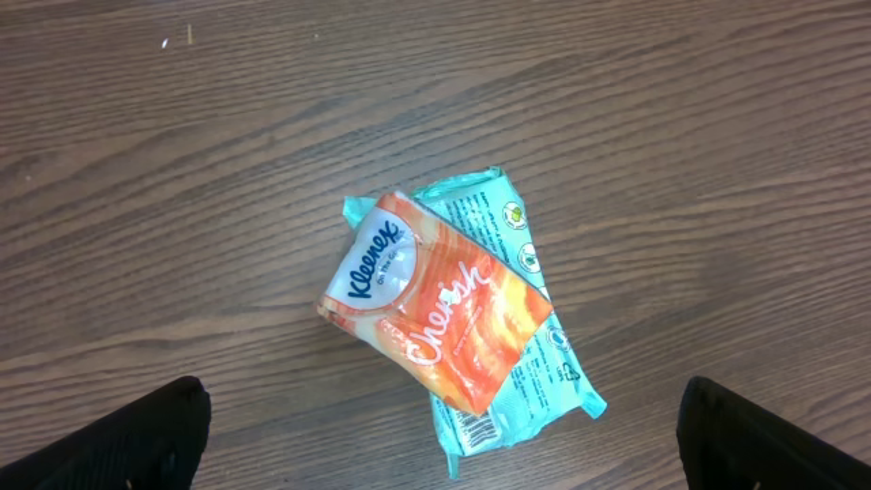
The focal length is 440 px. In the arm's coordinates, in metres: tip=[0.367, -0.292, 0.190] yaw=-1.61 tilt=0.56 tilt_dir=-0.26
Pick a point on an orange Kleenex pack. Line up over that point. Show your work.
Orange Kleenex pack: pixel (425, 294)
Going straight down, the gripper lands at: (410, 357)
Gap right in the picture ≈ 0.004 m
Gap up in the picture ≈ 0.022 m
Picture right, in the arm's axes = (cos(yaw), sin(yaw)) = (cos(-1.61), sin(-1.61)) = (-0.039, -0.999)
Picture up, in the arm's axes = (-sin(yaw), cos(yaw)) = (0.999, -0.039)
Move = gap right × picture right + gap up × picture up = 0.004 × (-0.039, -0.999) + 0.022 × (0.999, -0.039) = (0.022, -0.005) m
Goal = tip + move = (0.367, -0.292) + (0.022, -0.005) = (0.389, -0.297) m
Length of the move = √(0.022² + (-0.005)²) = 0.023 m
Lined up already (within 0.02 m)? 0.023 ≥ 0.02, so no
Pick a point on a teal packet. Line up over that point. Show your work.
Teal packet: pixel (472, 199)
Going straight down, the gripper lands at: (410, 357)
Gap right in the picture ≈ 0.027 m
Gap up in the picture ≈ 0.061 m
Picture right, in the arm's axes = (cos(yaw), sin(yaw)) = (cos(-1.61), sin(-1.61)) = (-0.039, -0.999)
Picture up, in the arm's axes = (-sin(yaw), cos(yaw)) = (0.999, -0.039)
Move = gap right × picture right + gap up × picture up = 0.027 × (-0.039, -0.999) + 0.061 × (0.999, -0.039) = (0.060, -0.029) m
Goal = tip + move = (0.367, -0.292) + (0.060, -0.029) = (0.427, -0.321) m
Length of the move = √(0.060² + (-0.029)²) = 0.067 m
Lined up already (within 0.02 m)? 0.067 ≥ 0.02, so no
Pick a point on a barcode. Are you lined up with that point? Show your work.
Barcode: pixel (479, 429)
Going straight down, the gripper lands at: (410, 357)
Gap right in the picture ≈ 0.032 m
Gap up in the picture ≈ -0.036 m
Picture right, in the arm's axes = (cos(yaw), sin(yaw)) = (cos(-1.61), sin(-1.61)) = (-0.039, -0.999)
Picture up, in the arm's axes = (-sin(yaw), cos(yaw)) = (0.999, -0.039)
Move = gap right × picture right + gap up × picture up = 0.032 × (-0.039, -0.999) + (-0.036) × (0.999, -0.039) = (-0.037, -0.031) m
Goal = tip + move = (0.367, -0.292) + (-0.037, -0.031) = (0.330, -0.323) m
Length of the move = √((-0.037)² + (-0.031)²) = 0.048 m
Lined up (within 0.02 m)? 0.048 ≥ 0.02, so no
